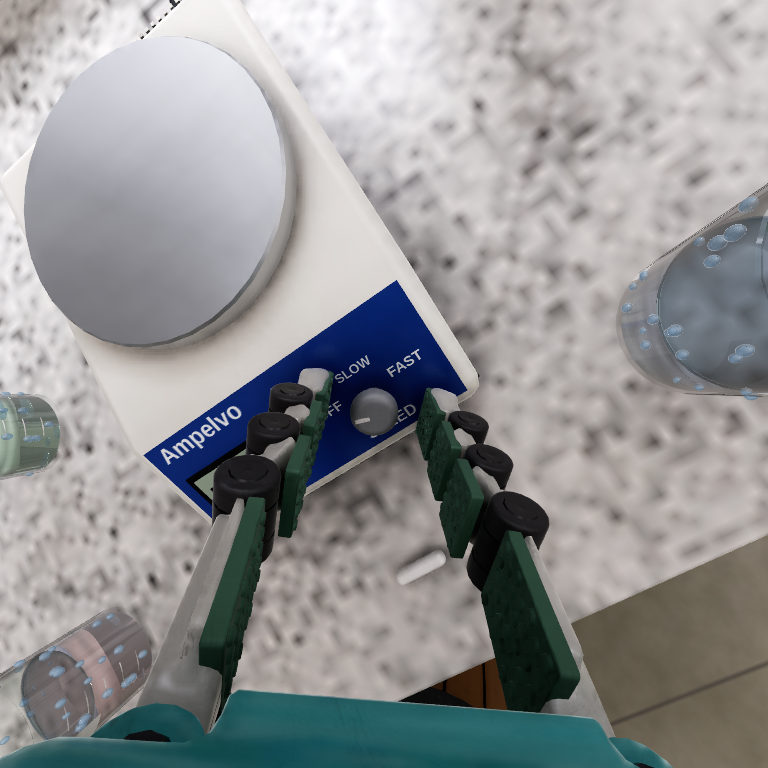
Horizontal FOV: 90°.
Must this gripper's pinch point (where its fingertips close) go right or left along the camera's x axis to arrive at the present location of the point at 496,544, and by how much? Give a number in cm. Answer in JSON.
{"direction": "right", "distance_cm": 3.0}

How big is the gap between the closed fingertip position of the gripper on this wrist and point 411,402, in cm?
3.2

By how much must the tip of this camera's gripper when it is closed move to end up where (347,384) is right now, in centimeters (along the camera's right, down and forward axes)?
(-1.3, -1.5, 2.3)

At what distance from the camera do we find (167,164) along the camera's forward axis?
0.164m

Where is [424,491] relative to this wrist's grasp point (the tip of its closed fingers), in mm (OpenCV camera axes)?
(25, 44, 62)

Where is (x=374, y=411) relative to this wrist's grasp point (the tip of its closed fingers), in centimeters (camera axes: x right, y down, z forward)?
(-0.1, -0.4, 0.5)

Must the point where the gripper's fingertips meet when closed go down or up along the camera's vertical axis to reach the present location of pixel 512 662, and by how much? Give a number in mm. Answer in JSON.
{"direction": "down", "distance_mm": 39}

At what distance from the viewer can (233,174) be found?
157 mm

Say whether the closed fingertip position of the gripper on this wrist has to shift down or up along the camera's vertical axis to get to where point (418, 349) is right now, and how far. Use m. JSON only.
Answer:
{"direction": "up", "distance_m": 0.030}

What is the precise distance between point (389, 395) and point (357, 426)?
18mm

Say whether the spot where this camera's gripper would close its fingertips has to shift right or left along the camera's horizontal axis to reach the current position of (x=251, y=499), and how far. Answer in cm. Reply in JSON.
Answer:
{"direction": "left", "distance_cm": 2.6}

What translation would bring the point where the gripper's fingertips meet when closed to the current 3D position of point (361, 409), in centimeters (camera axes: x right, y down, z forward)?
(-0.6, -0.5, 0.5)

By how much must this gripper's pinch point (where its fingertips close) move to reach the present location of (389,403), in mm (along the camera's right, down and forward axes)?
(5, -8, 5)

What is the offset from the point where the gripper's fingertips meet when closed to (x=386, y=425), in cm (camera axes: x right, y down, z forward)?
(0.4, 0.2, 0.8)

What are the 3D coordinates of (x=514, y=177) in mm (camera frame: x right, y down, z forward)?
(69, -109, 201)

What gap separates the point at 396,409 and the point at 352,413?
18 mm

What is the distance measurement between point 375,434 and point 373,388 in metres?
0.019

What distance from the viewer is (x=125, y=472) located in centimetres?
25.4

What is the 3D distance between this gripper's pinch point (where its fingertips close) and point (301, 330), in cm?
5.2

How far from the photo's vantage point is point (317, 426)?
11.9cm
